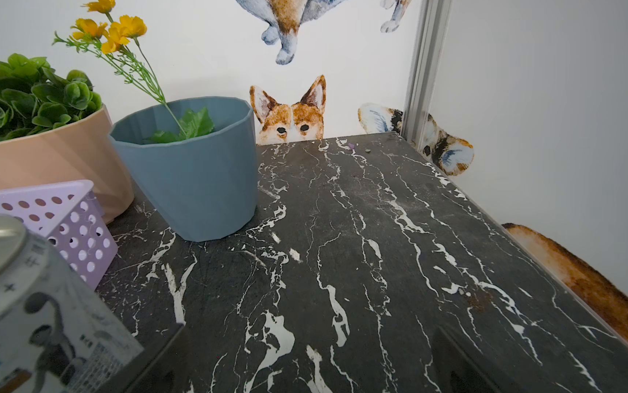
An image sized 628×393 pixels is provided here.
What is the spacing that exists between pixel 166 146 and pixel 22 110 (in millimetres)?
182

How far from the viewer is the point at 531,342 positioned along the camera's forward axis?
192 millimetres

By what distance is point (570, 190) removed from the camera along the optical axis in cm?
26.8

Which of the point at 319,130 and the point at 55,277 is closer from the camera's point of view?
the point at 55,277

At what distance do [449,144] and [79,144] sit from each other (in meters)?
0.528

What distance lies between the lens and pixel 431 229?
0.288m

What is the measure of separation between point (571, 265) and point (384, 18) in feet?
1.383

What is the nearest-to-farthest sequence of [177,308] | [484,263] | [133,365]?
[133,365]
[177,308]
[484,263]

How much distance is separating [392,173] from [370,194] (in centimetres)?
6.6

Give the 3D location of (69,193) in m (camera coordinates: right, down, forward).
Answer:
(-0.245, -0.003, 0.242)

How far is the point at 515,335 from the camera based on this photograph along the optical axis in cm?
19.7

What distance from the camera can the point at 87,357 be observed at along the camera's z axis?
0.335ft

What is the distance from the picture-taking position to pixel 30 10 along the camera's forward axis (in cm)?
35.5

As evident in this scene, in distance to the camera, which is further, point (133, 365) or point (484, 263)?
point (484, 263)

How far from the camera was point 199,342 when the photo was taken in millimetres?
200

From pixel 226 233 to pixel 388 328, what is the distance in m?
0.192

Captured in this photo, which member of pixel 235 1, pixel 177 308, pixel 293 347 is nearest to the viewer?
pixel 293 347

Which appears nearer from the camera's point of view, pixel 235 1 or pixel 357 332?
pixel 357 332

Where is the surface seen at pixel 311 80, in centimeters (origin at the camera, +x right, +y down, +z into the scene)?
(-0.6, -20.3, 46.2)

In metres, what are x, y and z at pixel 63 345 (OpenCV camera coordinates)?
(-0.096, 0.053, 0.093)

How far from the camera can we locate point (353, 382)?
175 mm

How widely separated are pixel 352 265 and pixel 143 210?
291 mm

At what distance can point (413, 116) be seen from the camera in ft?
1.645
